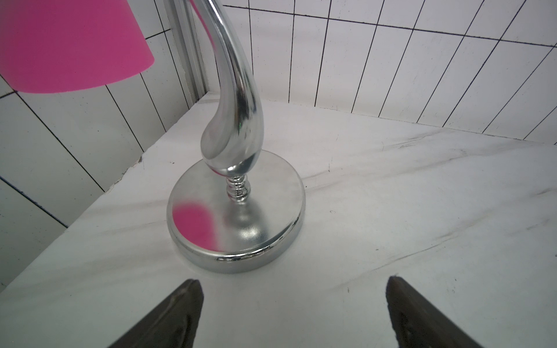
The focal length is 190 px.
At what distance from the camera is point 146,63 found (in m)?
0.141

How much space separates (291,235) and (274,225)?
21mm

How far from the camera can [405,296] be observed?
0.078 metres

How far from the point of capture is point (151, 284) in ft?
0.537

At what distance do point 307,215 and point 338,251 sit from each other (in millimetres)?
48

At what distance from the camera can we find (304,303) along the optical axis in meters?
0.164

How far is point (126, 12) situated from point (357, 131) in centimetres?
31.6

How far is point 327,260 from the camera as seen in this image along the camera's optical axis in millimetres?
189

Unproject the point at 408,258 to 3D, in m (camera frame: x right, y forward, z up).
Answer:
(0.124, 0.195, -0.079)

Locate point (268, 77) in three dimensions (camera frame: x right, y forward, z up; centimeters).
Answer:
(-3.1, 38.0, 17.6)

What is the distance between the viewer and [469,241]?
0.213 m

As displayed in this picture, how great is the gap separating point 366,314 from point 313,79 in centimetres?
34.4

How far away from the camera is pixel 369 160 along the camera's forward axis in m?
0.288

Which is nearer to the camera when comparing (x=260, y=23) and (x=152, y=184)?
(x=152, y=184)

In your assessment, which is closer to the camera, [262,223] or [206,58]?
[262,223]

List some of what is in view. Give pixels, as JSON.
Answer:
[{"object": "pink glass", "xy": [65, 45]}, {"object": "chrome glass rack", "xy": [237, 216]}]

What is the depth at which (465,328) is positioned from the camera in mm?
160

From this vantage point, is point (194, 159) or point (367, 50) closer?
point (194, 159)
